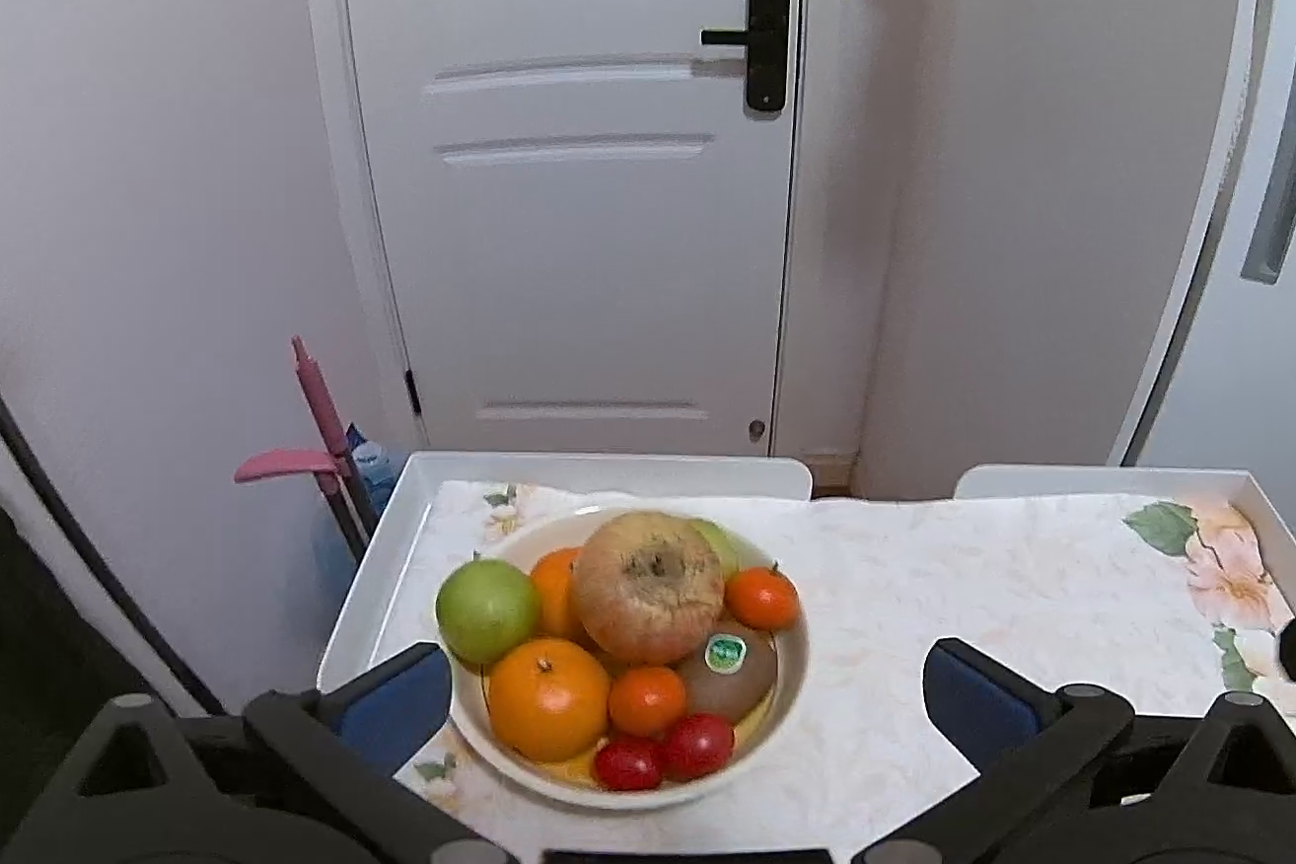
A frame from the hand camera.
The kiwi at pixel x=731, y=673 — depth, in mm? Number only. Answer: 350
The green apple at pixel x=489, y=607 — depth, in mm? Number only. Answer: 348
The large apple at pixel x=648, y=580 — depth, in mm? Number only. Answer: 327
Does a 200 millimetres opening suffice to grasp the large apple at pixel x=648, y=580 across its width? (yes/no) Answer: yes
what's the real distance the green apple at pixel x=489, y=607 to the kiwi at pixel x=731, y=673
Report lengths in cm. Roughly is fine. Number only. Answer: 12
